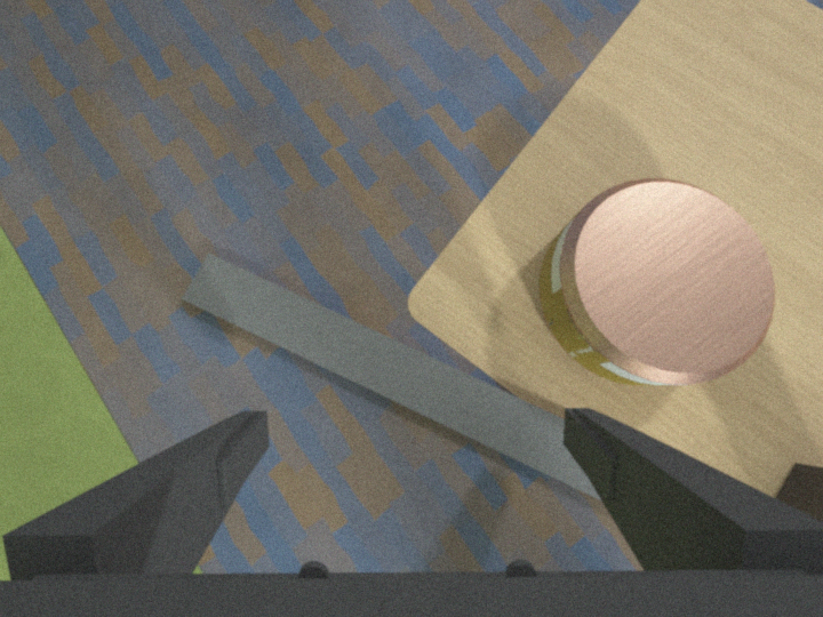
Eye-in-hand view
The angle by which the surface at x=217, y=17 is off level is 0 degrees.
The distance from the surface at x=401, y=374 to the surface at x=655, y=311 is 10.4 cm.
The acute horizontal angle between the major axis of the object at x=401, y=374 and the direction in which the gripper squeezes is 26 degrees.
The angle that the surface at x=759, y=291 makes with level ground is 0 degrees.
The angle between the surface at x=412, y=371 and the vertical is 90 degrees.
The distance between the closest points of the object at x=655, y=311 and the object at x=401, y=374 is 2.4 cm.
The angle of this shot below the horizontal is 78 degrees.
